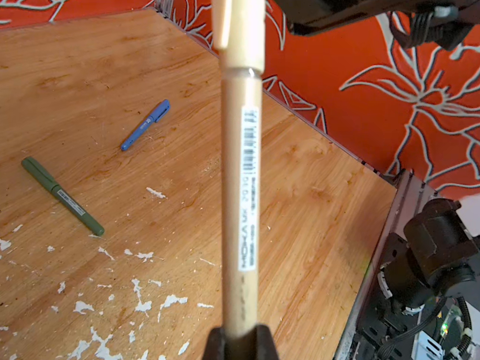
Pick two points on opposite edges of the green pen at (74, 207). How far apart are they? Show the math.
Real size ≈ 13.9 cm
Edge pixels: (25, 158), (102, 235)
Size in the image = √((102 − 25)² + (235 − 158)²) = 109 px
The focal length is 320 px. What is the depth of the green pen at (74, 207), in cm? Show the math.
Distance = focal length × real size ÷ size in the image = 320 × 13.9 ÷ 109 = 40.8 cm
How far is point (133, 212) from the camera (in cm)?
41.0
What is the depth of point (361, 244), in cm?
50.5
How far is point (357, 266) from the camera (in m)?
0.473
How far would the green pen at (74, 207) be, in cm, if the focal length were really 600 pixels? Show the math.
Distance = focal length × real size ÷ size in the image = 600 × 13.9 ÷ 109 = 76.5 cm
